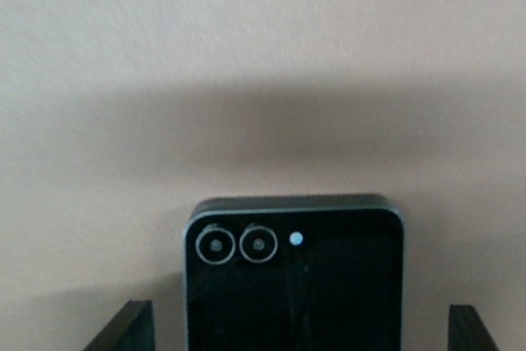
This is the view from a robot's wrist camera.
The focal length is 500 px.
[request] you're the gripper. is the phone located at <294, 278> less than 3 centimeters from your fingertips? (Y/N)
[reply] Y
